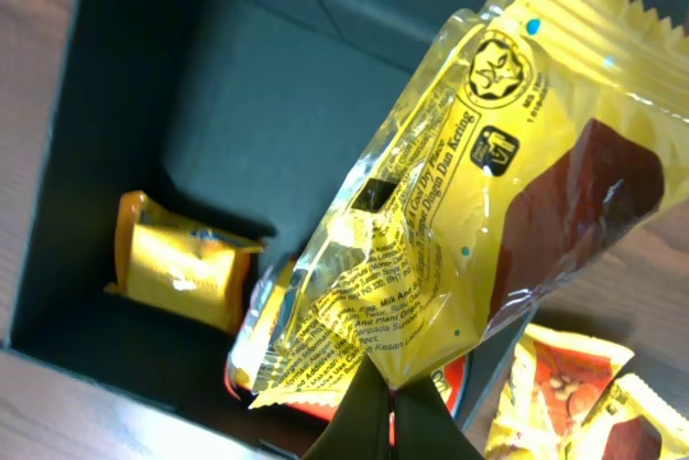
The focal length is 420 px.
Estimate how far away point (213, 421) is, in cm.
17.1
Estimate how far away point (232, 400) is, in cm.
18.5
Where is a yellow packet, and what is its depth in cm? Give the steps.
Location: (180, 261)
Endpoints: (115, 238), (242, 282)
Apparent size = sqrt((242 - 115)^2 + (282 - 238)^2) = 134 px
Actual size: about 7.0 cm
Distance from the camera = focal length * actual size / apparent size = 420 * 7.0 / 134 = 21.9 cm
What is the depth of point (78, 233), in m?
0.19
